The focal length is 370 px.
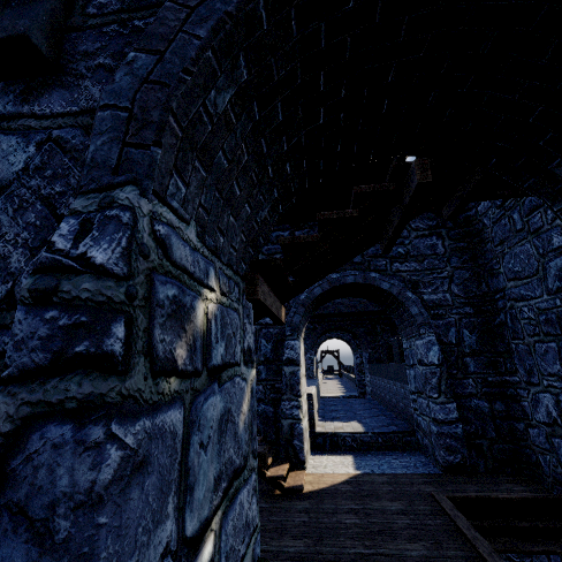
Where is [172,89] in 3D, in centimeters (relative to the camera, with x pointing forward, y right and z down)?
(137, -43, -76)

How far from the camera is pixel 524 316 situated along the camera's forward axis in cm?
732

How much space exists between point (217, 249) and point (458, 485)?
746 centimetres

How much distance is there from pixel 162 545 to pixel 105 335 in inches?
30.1

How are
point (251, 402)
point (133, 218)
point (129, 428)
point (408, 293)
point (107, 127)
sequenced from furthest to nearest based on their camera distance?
point (408, 293), point (251, 402), point (107, 127), point (133, 218), point (129, 428)

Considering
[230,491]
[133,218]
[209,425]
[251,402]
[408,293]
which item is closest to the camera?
[133,218]

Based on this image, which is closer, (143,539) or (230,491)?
(143,539)

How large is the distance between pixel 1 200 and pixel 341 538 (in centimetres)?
577

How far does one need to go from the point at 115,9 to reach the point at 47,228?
1.11m

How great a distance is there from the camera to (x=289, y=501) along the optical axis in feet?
22.2

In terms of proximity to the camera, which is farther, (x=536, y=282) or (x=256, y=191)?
(x=536, y=282)

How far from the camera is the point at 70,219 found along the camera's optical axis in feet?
4.10

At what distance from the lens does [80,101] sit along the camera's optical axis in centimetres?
150

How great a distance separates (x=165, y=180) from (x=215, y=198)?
615mm

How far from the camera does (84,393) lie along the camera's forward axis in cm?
105

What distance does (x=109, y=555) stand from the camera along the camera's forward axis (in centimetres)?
104

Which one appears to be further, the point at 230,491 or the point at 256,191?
the point at 256,191

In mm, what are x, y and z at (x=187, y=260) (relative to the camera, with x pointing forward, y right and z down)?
(1676, -435, -99)

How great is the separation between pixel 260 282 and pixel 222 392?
0.86 m

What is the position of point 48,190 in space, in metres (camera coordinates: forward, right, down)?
(1.42, -0.94, -0.37)

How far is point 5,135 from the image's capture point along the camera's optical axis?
4.96ft

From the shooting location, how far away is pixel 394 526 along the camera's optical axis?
569cm

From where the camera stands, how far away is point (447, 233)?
9254 millimetres
